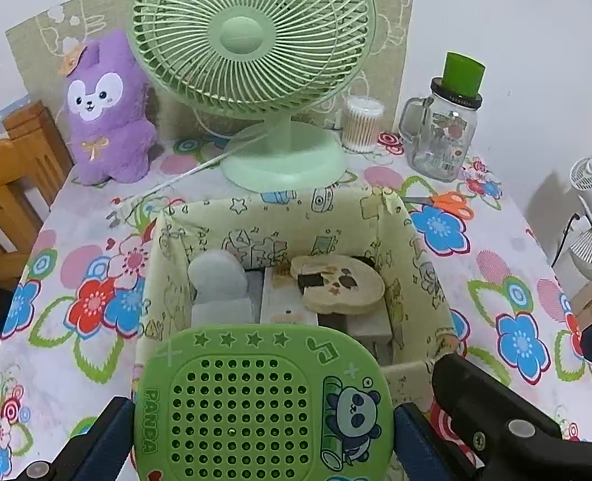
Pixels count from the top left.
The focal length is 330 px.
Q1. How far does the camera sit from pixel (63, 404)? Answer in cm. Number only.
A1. 22.3

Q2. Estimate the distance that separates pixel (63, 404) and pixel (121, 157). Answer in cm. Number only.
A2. 32.3

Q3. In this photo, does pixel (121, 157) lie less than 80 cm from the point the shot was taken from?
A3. Yes.

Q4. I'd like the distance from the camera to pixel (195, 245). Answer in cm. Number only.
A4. 27.6

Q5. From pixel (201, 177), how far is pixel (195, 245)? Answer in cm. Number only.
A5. 19.2

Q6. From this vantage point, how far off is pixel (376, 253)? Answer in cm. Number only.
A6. 30.1

